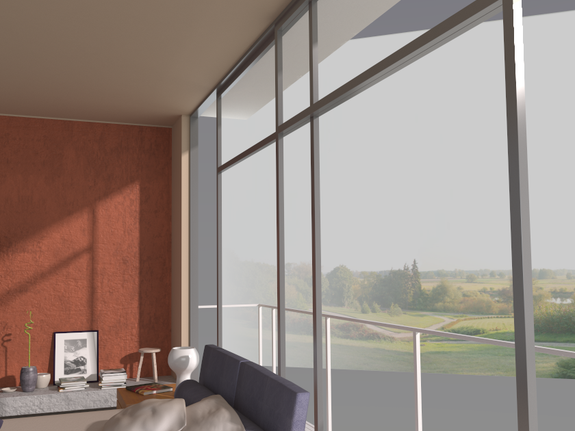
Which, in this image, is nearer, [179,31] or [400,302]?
[179,31]

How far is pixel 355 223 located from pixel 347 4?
1942 cm

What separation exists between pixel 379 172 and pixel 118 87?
18137mm

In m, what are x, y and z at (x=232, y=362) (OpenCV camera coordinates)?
(-0.32, 0.85, 3.50)

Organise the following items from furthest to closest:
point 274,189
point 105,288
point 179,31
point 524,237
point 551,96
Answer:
point 274,189 → point 551,96 → point 105,288 → point 179,31 → point 524,237

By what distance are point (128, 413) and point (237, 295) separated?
2134 cm

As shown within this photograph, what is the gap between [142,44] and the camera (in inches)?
180

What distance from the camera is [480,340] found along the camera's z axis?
328cm

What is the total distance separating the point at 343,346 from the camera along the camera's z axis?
22.9 meters

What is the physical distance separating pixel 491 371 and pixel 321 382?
1956 cm

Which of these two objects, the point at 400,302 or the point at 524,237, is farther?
the point at 400,302

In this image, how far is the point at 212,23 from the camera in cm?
419

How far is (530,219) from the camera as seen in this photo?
69.6 feet

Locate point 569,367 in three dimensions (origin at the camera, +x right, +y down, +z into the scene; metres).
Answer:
(9.53, 5.12, 20.46)

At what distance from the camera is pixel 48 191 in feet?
21.6

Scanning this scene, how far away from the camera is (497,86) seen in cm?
2194

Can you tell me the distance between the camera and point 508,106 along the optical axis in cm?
202

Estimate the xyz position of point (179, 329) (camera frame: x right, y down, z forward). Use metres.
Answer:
(-1.16, 1.23, 6.50)

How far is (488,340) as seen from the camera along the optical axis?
3.22 meters

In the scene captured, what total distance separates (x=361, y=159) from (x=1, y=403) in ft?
61.8

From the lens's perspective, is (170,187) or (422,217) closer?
(170,187)

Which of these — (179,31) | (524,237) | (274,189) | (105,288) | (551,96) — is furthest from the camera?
(274,189)

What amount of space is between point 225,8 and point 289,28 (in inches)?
17.5
